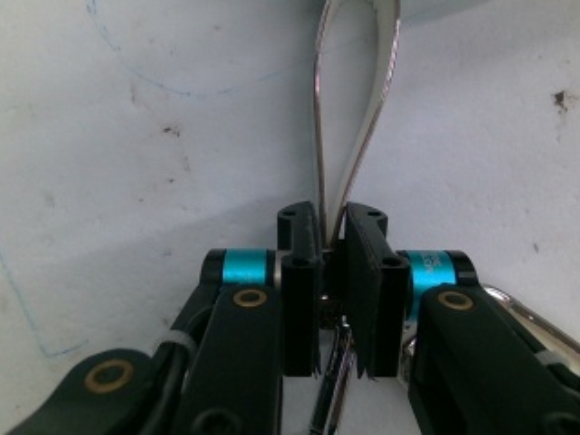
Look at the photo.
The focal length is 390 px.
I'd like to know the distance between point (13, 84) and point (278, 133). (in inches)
3.1
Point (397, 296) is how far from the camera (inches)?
2.8
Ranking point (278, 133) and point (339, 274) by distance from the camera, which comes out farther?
point (278, 133)
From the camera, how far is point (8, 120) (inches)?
4.6
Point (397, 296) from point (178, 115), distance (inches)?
3.2
